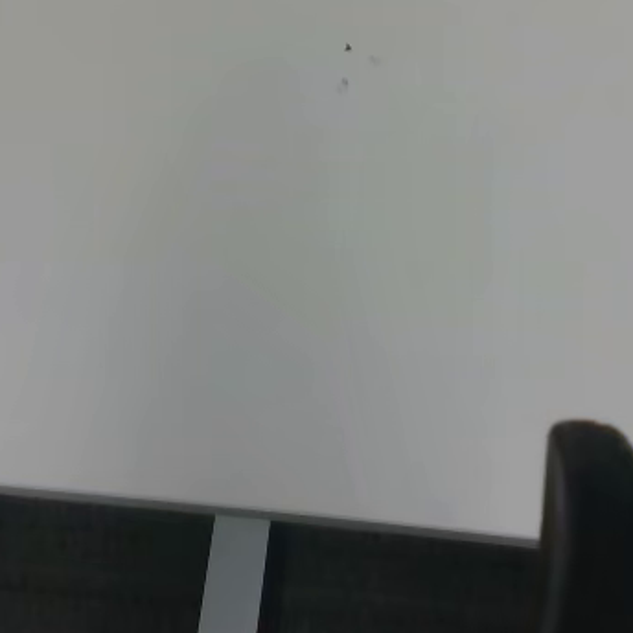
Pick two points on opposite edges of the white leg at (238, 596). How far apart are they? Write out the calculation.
Actual size ≈ 6.0 cm
Opposite edges: (204, 592), (259, 599)
Size in the image = sqrt((259 - 204)^2 + (599 - 592)^2) = 55 px
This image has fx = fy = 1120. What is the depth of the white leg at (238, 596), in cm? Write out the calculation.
Depth = focal length * actual size / size in the image = 1120 * 6.0 / 55 = 122.2 cm
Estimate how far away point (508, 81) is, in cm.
55.6
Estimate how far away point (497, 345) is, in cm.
49.6
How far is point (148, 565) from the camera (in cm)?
125.8
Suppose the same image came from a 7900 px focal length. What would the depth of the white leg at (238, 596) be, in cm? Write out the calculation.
Depth = focal length * actual size / size in the image = 7900 * 6.0 / 55 = 861.8 cm
